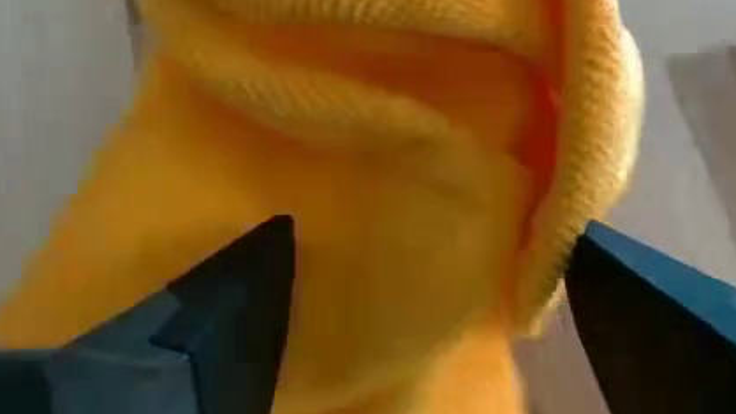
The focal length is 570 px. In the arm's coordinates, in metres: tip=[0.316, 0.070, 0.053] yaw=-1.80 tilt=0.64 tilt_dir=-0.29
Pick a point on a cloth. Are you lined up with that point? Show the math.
Cloth: at (372, 162)
Spot straight below the gripper: (443, 241)
Error right in the picture ≈ -0.015 m
Error up in the picture ≈ 0.015 m
Picture right, in the arm's axes = (cos(yaw), sin(yaw)) = (cos(-1.80), sin(-1.80)) = (-0.227, -0.974)
Picture up, in the arm's axes = (-sin(yaw), cos(yaw)) = (0.974, -0.227)
Move = error right * picture right + error up * picture up = -0.015 * (-0.227, -0.974) + 0.015 * (0.974, -0.227) = (0.018, 0.011) m
Target = tip + move = (0.316, 0.070) + (0.018, 0.011) = (0.334, 0.081) m
Distance to move = sqrt(0.018^2 + 0.011^2) = 0.021 m
Lined up (within 0.02 m)? 0.021 >= 0.02, so no
